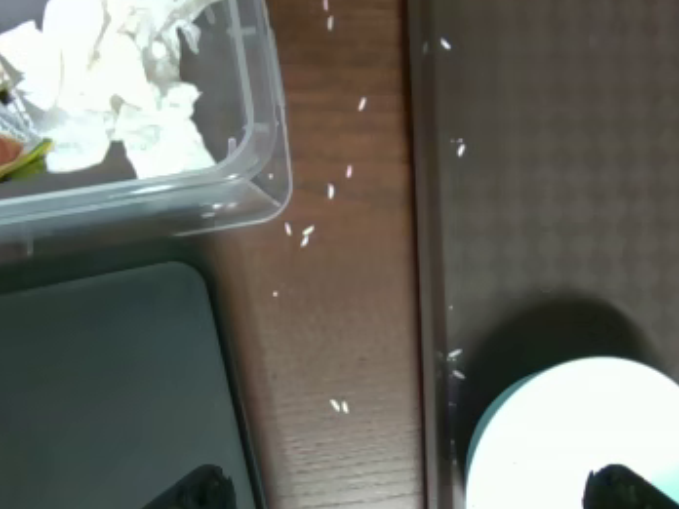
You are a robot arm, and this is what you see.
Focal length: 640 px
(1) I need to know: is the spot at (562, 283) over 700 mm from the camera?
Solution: No.
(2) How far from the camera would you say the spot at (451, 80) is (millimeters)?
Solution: 313 mm, roughly.
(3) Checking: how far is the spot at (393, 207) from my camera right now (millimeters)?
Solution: 312 mm, roughly.
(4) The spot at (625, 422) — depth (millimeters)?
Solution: The depth is 301 mm.
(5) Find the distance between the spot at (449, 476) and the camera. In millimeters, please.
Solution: About 303 mm from the camera.
